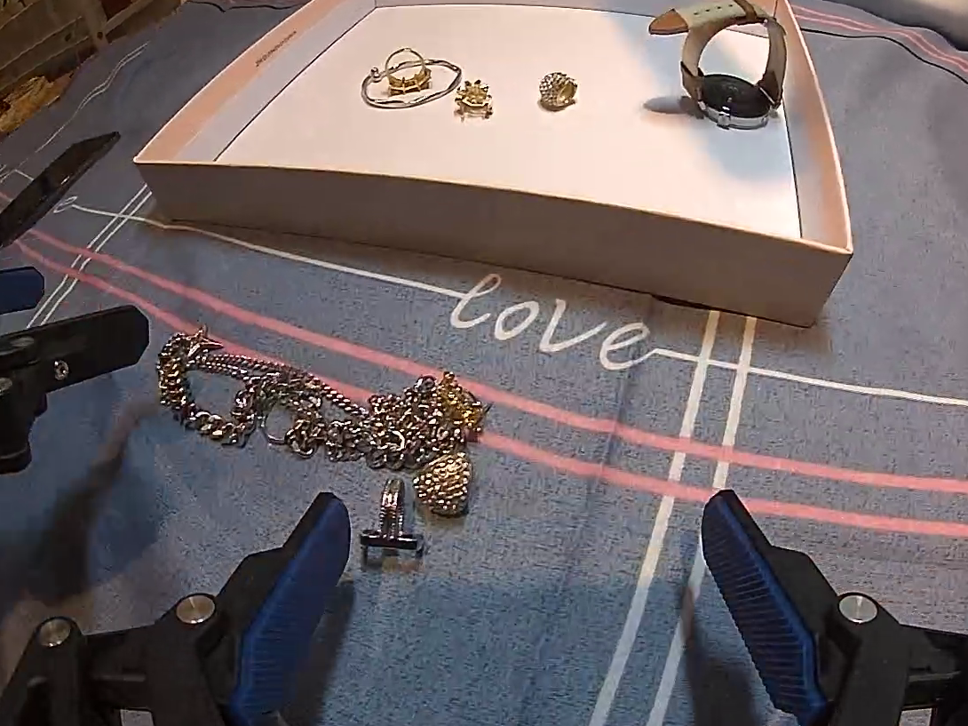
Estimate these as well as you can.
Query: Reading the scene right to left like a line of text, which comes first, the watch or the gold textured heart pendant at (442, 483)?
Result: the watch
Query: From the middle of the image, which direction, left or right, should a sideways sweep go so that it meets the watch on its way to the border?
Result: right
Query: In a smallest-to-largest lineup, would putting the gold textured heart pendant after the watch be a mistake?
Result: yes
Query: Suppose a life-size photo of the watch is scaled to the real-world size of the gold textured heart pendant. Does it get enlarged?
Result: no
